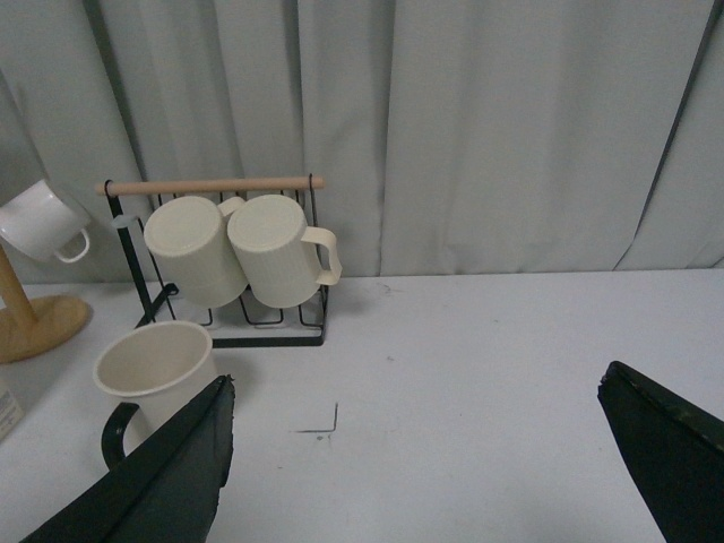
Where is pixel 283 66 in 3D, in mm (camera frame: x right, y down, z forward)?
(-80, -214, 455)

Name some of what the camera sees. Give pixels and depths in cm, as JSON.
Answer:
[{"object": "cup", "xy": [152, 363], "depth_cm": 41.5}]

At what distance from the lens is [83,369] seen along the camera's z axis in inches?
19.20

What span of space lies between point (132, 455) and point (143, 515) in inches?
0.46

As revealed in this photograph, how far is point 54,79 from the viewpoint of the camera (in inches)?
18.32

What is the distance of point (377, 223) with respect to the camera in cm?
57.9

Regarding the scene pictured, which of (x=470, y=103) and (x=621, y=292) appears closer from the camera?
(x=470, y=103)

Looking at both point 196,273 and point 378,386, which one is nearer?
point 196,273

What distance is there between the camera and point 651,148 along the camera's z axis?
0.506m

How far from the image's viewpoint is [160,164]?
1.772 feet

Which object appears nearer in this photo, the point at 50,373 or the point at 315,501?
the point at 315,501

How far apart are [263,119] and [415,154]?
0.569 ft

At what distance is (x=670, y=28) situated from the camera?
0.438m

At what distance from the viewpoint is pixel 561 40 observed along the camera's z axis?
45.1cm

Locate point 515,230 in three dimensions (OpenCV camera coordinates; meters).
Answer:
(0.198, -0.061, 0.583)

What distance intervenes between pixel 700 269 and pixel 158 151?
74.3cm

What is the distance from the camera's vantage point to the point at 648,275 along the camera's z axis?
0.626 m

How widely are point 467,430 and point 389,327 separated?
6.56 inches
